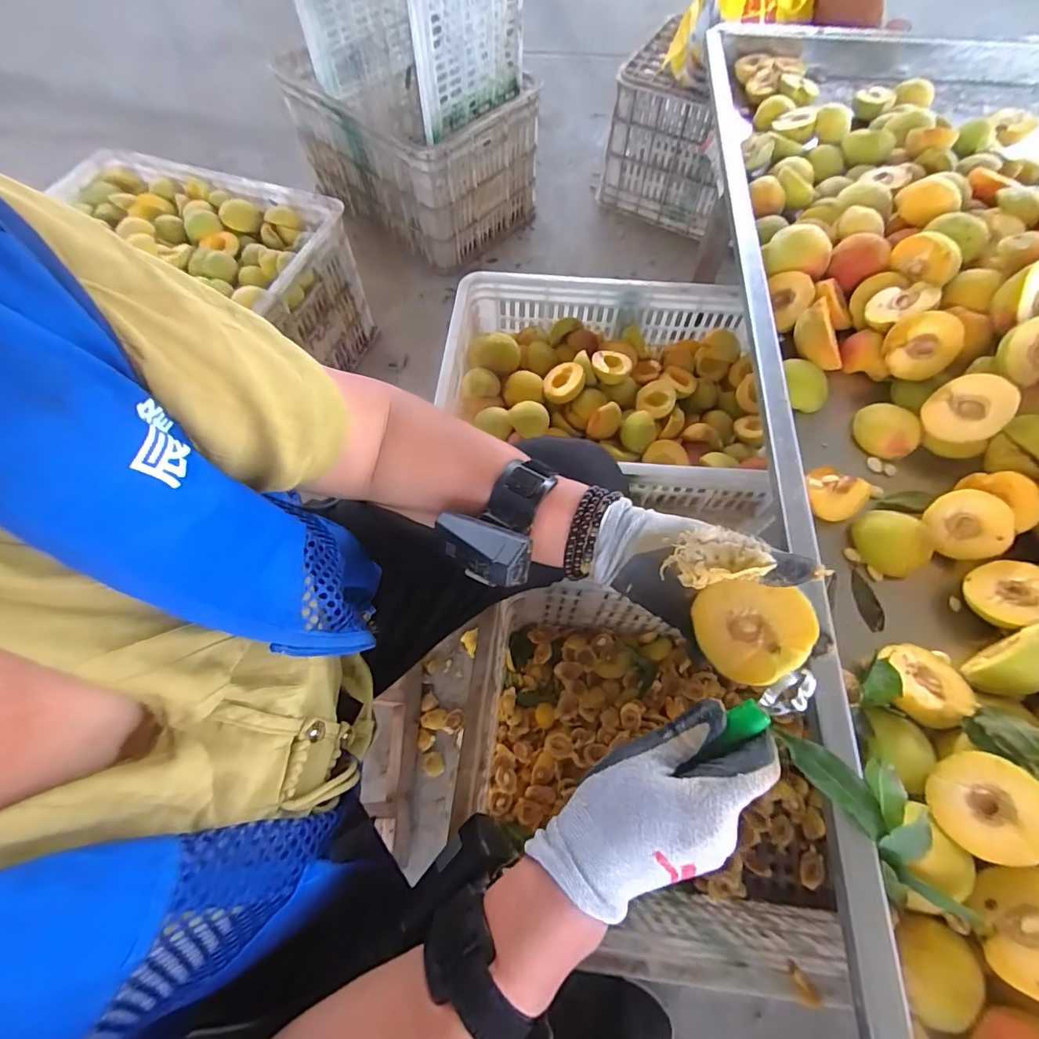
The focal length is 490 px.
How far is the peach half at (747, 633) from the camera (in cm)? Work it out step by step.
Opposite edges: (694, 634), (820, 634)
Physical span: about 8.2 cm
Span in the image = 820 - 694 = 126 px
Depth = focal length * physical span / span in the image = 490 * 8.2 / 126 = 31.9 cm
